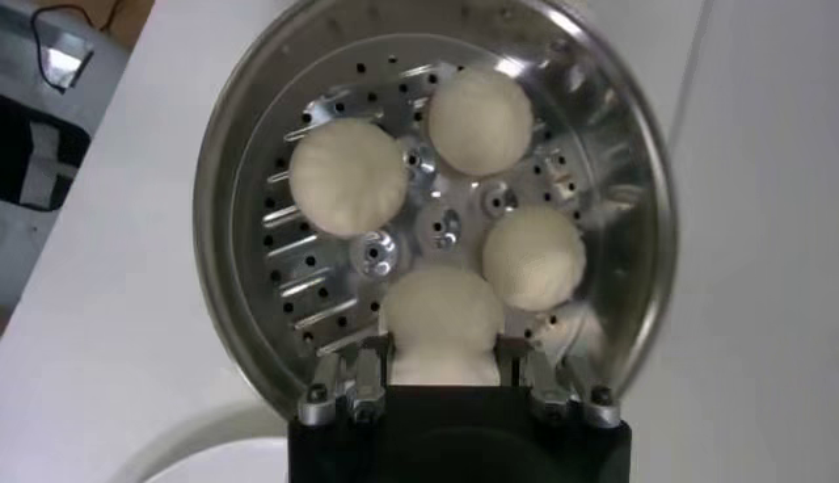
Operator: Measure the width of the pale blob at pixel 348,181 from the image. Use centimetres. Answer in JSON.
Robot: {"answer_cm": 7.0}
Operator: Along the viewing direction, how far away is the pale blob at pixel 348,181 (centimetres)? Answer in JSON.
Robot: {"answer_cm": 25.3}
